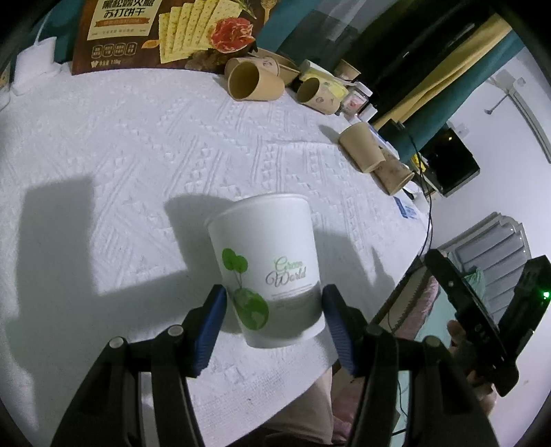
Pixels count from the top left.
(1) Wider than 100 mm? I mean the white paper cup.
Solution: nope
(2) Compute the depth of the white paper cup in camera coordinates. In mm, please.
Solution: In this image, the depth of the white paper cup is roughly 100 mm.
